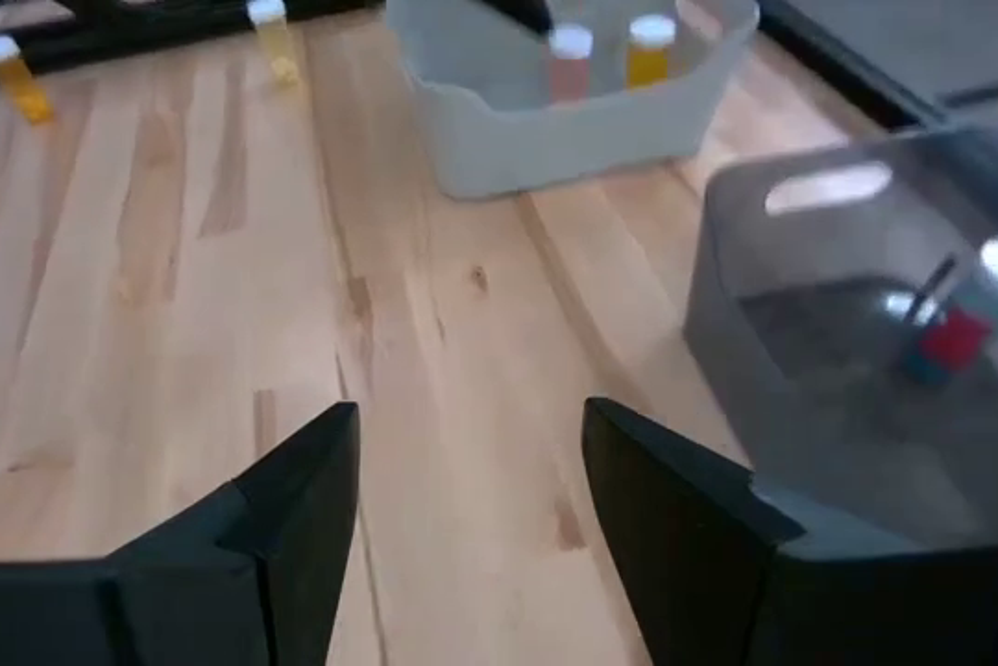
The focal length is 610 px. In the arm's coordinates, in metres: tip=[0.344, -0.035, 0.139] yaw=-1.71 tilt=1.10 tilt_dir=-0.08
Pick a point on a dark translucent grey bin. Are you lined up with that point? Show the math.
Dark translucent grey bin: pixel (900, 450)
Going straight down, the gripper lands at: (503, 647)
Offset right in the picture ≈ 0.168 m
Offset up in the picture ≈ 0.067 m
Picture right, in the arm's axes = (cos(yaw), sin(yaw)) = (cos(-1.71), sin(-1.71)) = (-0.139, -0.990)
Picture up, in the arm's axes = (-sin(yaw), cos(yaw)) = (0.990, -0.139)
Move = offset right × picture right + offset up × picture up = 0.168 × (-0.139, -0.990) + 0.067 × (0.990, -0.139) = (0.043, -0.176) m
New position = tip + move = (0.344, -0.035) + (0.043, -0.176) = (0.387, -0.211) m
Length of the move = √(0.043² + (-0.176)²) = 0.181 m
Lined up (within 0.02 m)? 0.181 ≥ 0.02, so no
